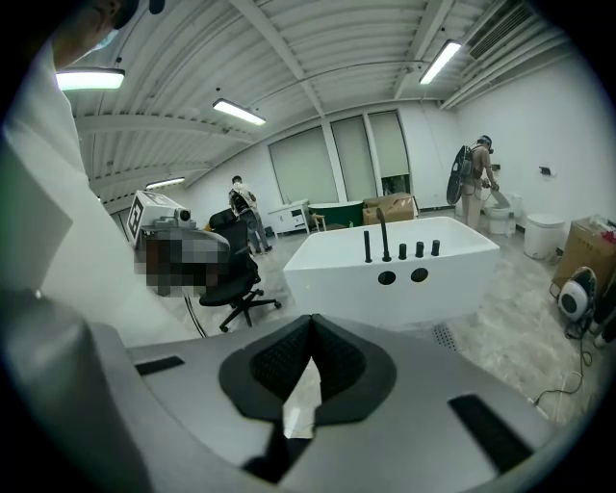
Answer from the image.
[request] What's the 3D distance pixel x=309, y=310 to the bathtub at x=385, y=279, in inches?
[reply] about 25.1 inches
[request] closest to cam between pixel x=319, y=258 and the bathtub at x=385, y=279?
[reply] the bathtub at x=385, y=279
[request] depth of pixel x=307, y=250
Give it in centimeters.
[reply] about 121.8 centimeters
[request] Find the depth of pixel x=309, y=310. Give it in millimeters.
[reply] about 1117 millimeters
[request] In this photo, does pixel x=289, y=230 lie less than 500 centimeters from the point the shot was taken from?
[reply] yes
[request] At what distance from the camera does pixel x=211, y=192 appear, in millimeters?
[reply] about 4303 millimeters
